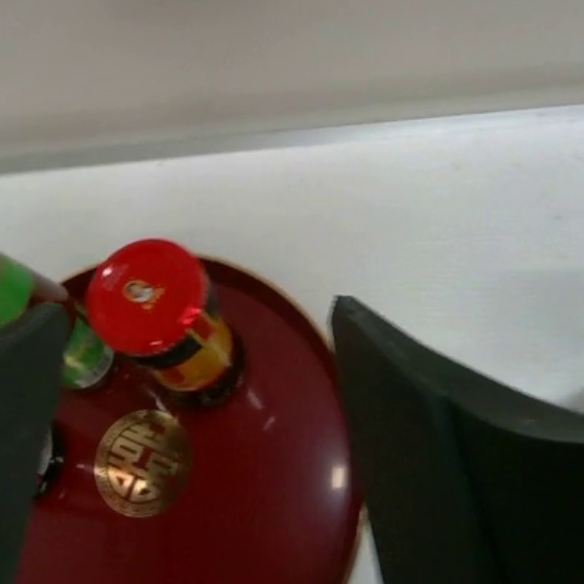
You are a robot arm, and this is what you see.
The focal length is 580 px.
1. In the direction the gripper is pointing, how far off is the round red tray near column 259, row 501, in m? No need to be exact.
Roughly 0.03 m.
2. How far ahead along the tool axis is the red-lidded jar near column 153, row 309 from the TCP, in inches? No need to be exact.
3 in forward.
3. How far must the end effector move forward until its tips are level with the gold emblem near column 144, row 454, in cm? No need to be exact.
6 cm ahead.
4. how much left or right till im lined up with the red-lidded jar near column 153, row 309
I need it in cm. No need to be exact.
It's 3 cm left.
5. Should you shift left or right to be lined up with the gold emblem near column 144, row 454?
Going by the photo, left.
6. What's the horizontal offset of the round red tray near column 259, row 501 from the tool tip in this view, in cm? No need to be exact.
It comes to 3 cm right.
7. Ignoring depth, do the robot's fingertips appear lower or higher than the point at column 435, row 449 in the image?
In the image, the robot's fingertips appear higher than the point at column 435, row 449.
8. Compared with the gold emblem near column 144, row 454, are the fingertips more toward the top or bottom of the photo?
The fingertips are nearer the top of the photo than the gold emblem near column 144, row 454.
